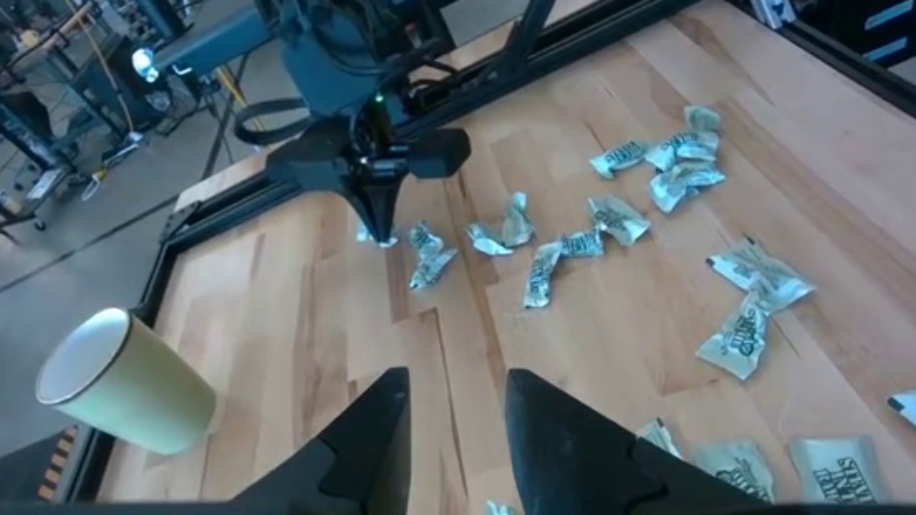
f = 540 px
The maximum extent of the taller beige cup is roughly 0.14 meters.
